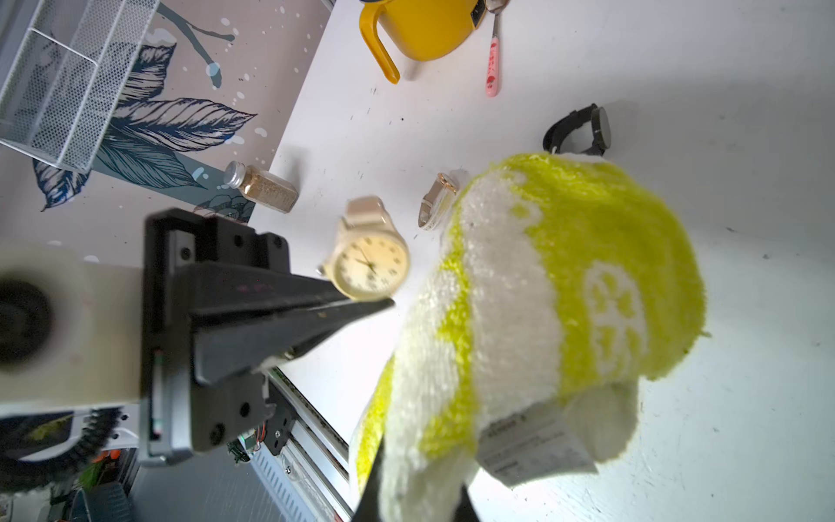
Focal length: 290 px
Scanned at equal distance, which of the spice jar or the beige watch seen at x=366, y=265 would fill fewer pixels of a time-of-flight sensor's image? -> the beige watch
If a photographer sorted just the beige watch seen at x=366, y=265 and the spice jar into near and far layers, would the beige watch seen at x=366, y=265 go in the background or the foreground? -> the foreground
If this image were projected onto a thin translucent screen, which side of the spice jar would the black watch seen at x=592, y=115 seem to be on, left or right, to someone standing behind the screen? -> left
Which wording, farther from or closer to, turns 'the black watch seen at x=592, y=115 is ___ the lens than the spice jar' into a correct statement? -> closer to
If you could just squeeze the spice jar through an opening, would the beige watch seen at x=366, y=265 make it through that same opening? -> yes
Which piece, right or left, would the black watch seen at x=592, y=115 land in if the picture were sliced top to bottom at a point between the spice jar and the black watch seen at x=592, y=115? -> right
